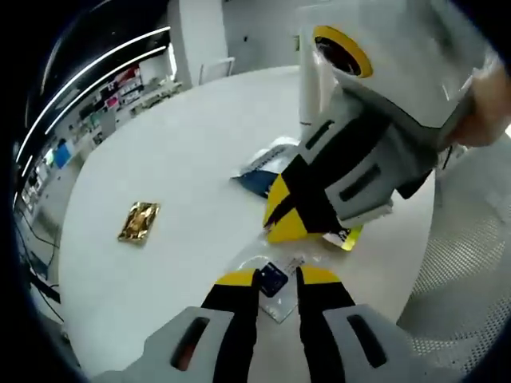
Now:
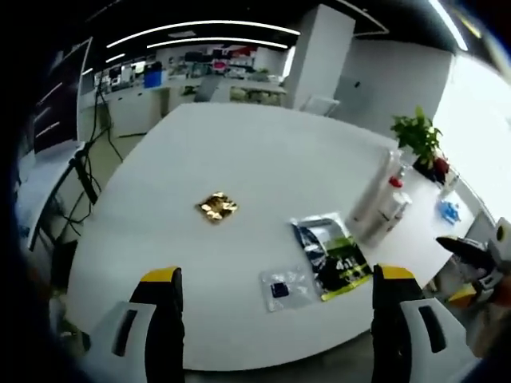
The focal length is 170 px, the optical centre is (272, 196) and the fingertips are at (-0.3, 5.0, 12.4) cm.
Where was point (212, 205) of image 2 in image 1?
[132, 224]
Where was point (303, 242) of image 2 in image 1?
[260, 187]
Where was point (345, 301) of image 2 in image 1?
[376, 228]
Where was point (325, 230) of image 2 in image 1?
[282, 158]
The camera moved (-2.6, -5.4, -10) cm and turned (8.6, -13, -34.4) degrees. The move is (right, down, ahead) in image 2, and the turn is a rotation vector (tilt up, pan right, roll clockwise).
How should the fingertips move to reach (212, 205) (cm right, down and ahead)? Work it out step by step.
Same point in image 1: (132, 224)
Lens distortion: too large to triangulate
Depth by eye: about 30.4 cm
Right of the camera: about -11.3 cm
Down from the camera: about 1.7 cm
Offset = (right, down, depth) - fingertips = (-11.3, 1.7, 30.4) - (-0.3, 5.0, 12.4) = (-11.0, -3.3, 18.0) cm
Between the fingers? no
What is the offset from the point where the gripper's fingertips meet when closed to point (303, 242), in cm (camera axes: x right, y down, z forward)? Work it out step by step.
Same point in image 1: (260, 187)
Lens distortion: small
Corrected for the turn = (260, 187) rotated by (-8.6, 13, 34.4) degrees = (296, 217)
Shift in y = 217 - 242 = -25 px
Pixels from centre = 217 - 196 = 21 px
Depth = (focal length * move down - pixels from centre * move ahead) / shift = (170 * (-5.4) - 21 * (-10)) / (-25) = (-918 - (-210)) / (-25) = -708 / (-25) = 28.3 cm
Right of the camera: about 5.3 cm
Down from the camera: about 7.9 cm
Offset = (right, down, depth) - fingertips = (5.3, 7.9, 28.3) - (-0.3, 5.0, 12.4) = (5.6, 2.9, 15.9) cm
Between the fingers? no
